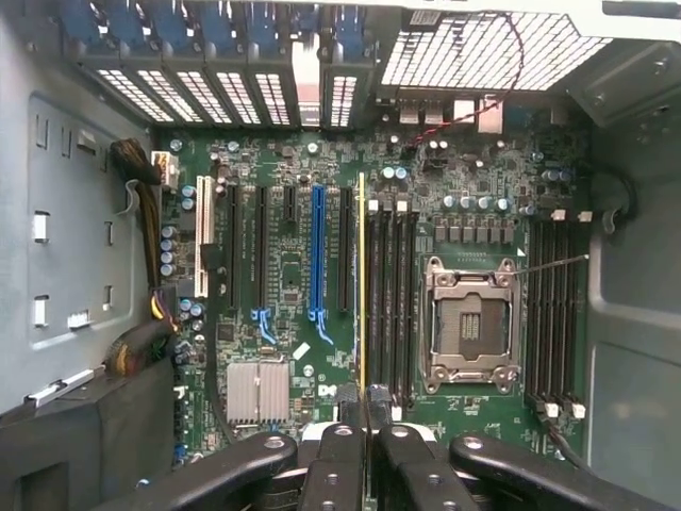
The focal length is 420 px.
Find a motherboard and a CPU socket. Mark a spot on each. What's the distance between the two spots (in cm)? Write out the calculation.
Motherboard: at (377, 249), depth ≈ 31.1 cm
CPU socket: at (469, 327), depth ≈ 31.4 cm
Difference in the image plane ≈ 9.1 cm
Depth difference = 31.4 - 31.1 = 0.3 cm
Straight-line distance = sqrt(difference in the image plane^2 + depth difference^2) = sqrt(9.1^2 + 0.3^2) = 9.1 cm
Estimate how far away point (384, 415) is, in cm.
12.9
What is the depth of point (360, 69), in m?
0.207
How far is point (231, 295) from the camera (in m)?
0.300
